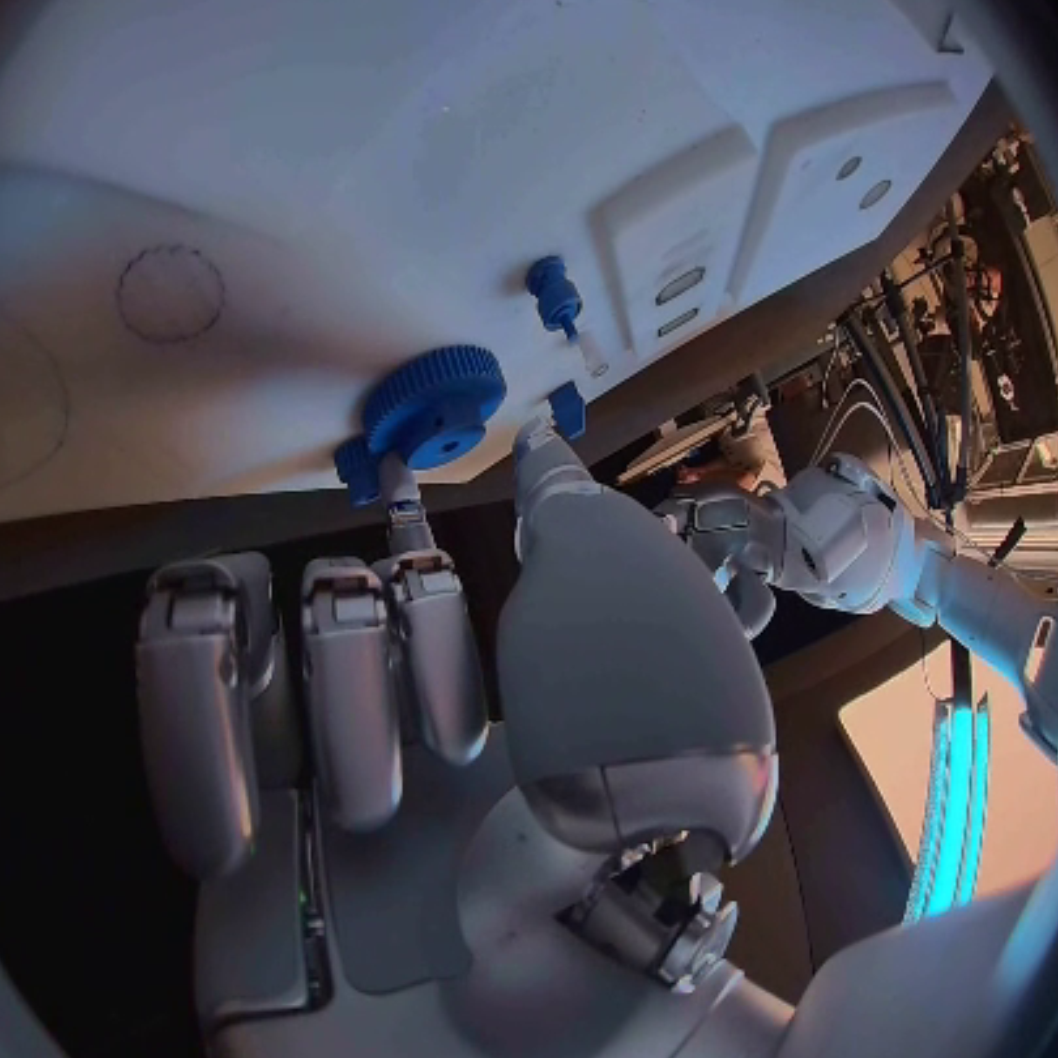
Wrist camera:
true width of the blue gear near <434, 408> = 2.1 inches
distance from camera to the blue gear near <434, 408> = 4.9 inches
